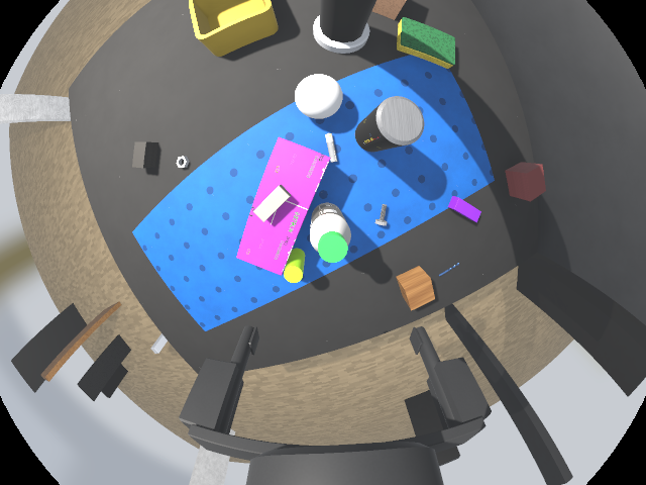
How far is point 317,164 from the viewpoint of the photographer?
0.266 meters

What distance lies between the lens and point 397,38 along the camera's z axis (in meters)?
0.252

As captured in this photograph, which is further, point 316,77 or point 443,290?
point 443,290

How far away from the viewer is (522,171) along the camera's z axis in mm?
286

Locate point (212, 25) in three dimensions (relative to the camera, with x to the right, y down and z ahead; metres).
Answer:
(-0.197, -0.387, 0.225)

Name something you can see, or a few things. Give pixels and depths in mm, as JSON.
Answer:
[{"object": "bottle", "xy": [329, 224], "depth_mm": 245}, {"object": "block", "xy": [272, 202], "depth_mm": 262}, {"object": "cylinder", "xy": [295, 266], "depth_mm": 306}, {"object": "battery", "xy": [331, 148], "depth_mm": 310}, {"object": "ball", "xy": [318, 96], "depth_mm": 236}, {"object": "box", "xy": [288, 219], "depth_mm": 289}]

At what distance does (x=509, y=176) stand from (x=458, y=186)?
0.135 meters

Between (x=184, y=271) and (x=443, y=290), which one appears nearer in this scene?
(x=184, y=271)

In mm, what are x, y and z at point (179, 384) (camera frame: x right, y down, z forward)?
(-1683, 1659, 1846)

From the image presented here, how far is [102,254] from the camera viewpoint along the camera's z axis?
129.0 centimetres

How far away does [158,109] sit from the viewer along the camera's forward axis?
0.276 m

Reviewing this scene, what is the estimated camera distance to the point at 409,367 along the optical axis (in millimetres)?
1743

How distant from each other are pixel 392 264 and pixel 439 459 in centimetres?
230.7

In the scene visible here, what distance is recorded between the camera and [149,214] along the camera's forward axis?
341mm

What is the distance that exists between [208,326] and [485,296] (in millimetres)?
1987

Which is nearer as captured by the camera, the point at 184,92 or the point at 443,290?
the point at 184,92

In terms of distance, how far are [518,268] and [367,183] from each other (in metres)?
2.021

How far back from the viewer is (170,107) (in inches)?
10.94
